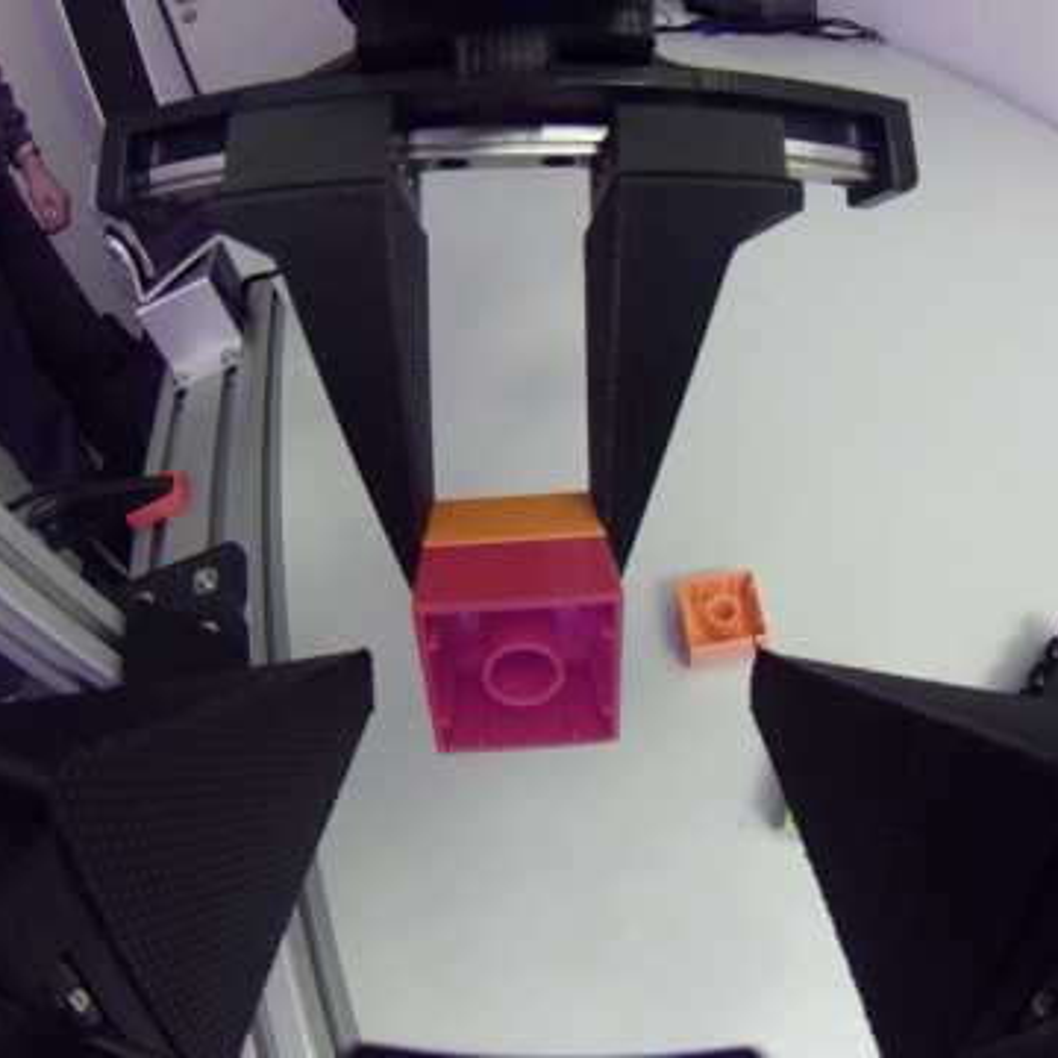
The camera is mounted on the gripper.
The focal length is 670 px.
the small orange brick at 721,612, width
3.3cm
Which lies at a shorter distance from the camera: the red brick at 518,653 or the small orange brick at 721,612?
The red brick
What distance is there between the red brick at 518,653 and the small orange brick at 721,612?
15.4cm
